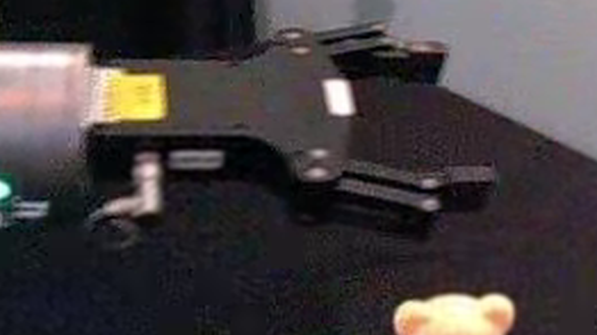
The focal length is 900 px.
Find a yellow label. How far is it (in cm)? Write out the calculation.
Location: (140, 96)
Endpoints: (105, 96), (165, 96)
Span in the image = 165 − 105 = 60 px
Real span ≈ 2.1 cm
Depth = focal length × real span ÷ span in the image = 900 × 2.1 ÷ 60 = 31.5 cm
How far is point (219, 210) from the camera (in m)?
0.557
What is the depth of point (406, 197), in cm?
32.5
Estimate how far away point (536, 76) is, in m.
0.672
